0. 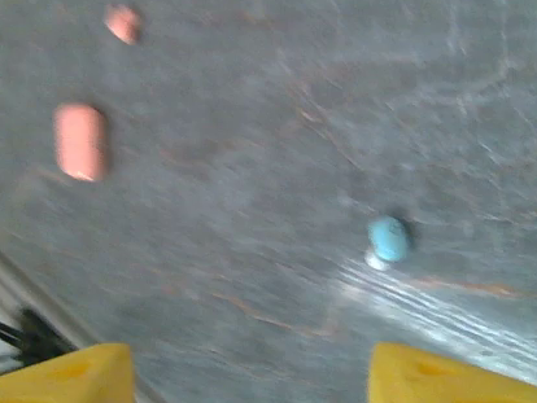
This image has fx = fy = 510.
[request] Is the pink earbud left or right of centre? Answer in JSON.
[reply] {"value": "left"}
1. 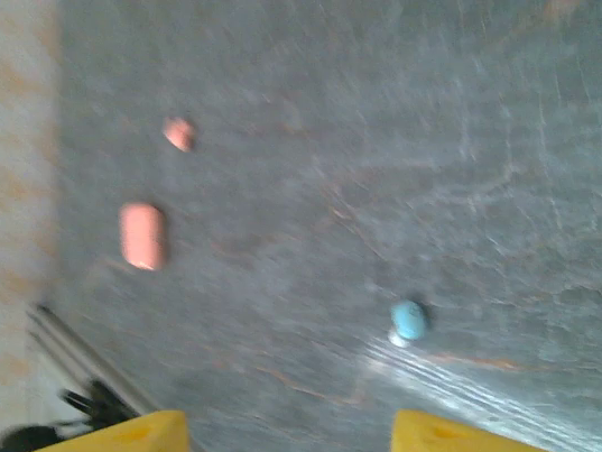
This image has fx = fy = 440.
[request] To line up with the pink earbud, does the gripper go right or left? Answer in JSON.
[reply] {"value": "left"}
